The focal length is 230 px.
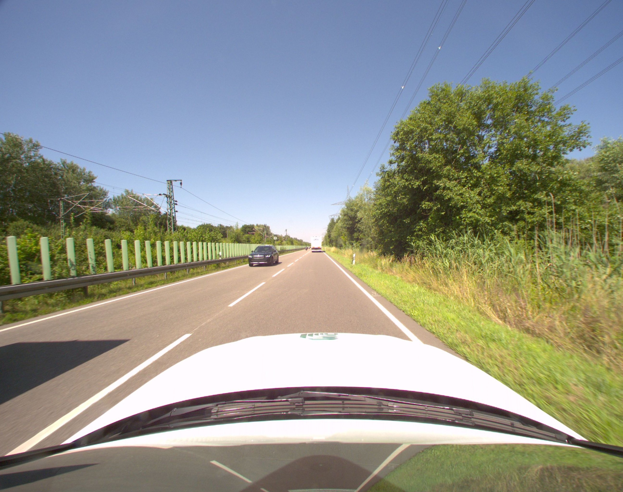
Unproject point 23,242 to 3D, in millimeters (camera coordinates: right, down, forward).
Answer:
(-3874, -35, 3087)

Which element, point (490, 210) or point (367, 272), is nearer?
point (490, 210)

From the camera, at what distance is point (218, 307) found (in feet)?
19.6

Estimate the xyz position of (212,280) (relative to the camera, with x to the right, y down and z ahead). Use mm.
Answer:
(-4800, 1656, 10777)

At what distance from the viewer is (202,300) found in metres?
6.78

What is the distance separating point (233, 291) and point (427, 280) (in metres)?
6.83

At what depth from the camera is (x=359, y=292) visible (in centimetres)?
766

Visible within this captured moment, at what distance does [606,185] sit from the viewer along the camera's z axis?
13460 millimetres

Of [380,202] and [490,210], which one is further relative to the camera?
[380,202]

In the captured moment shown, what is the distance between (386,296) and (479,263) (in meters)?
2.96

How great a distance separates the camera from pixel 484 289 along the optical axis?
5664mm

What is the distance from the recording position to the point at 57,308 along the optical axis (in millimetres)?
3439

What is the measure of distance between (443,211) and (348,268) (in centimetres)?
645

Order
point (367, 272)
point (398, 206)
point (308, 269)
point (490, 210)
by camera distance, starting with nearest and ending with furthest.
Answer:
point (490, 210), point (367, 272), point (398, 206), point (308, 269)

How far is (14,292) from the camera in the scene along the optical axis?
296 cm

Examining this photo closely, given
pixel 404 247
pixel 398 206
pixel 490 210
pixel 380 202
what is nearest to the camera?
pixel 490 210

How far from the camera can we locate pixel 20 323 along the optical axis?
303cm

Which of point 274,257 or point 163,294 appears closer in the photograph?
point 163,294

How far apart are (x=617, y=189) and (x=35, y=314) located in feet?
72.6

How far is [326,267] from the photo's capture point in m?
16.3

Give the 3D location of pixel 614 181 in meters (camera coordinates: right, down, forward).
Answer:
(16.91, -3.51, 13.21)

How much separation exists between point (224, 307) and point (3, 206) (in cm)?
396

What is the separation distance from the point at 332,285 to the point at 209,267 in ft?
37.6
